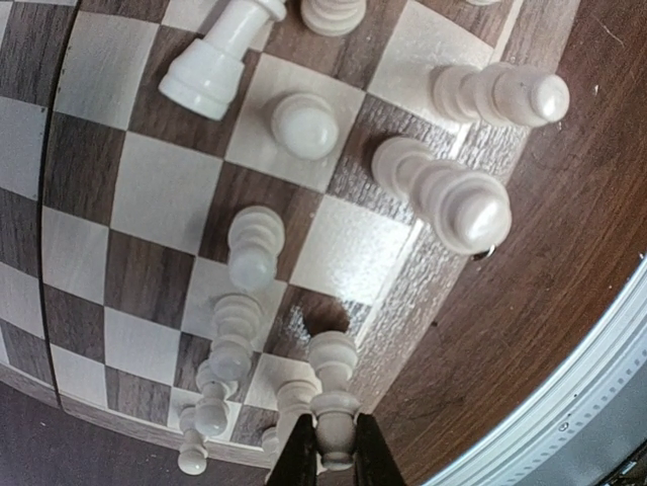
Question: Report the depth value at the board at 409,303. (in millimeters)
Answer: About 115 millimetres.

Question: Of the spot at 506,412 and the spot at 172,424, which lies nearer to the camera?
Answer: The spot at 172,424.

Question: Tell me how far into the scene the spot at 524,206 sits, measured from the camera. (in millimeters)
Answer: About 132 millimetres.

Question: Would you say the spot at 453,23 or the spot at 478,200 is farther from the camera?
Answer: The spot at 453,23.

